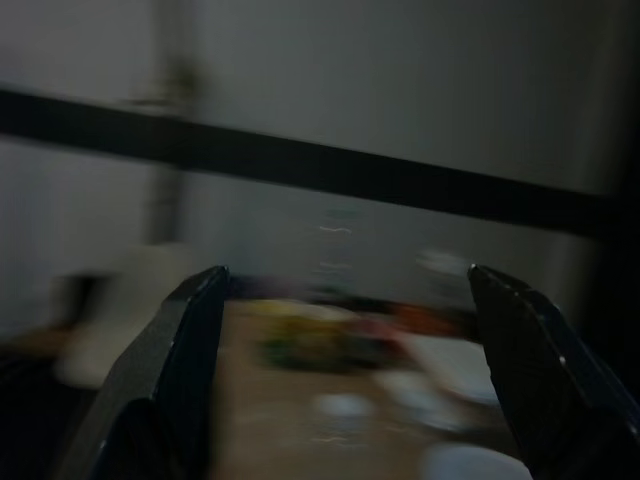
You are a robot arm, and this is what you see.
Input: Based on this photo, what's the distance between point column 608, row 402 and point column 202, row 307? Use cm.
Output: Just about 7 centimetres.
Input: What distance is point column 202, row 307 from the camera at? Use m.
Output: 0.08 metres, roughly.
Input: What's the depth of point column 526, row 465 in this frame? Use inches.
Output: About 3 inches.
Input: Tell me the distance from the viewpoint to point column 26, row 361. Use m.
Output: Maybe 0.81 metres.
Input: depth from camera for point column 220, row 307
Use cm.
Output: It's about 10 centimetres away.
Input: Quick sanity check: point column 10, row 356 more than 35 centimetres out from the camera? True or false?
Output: true
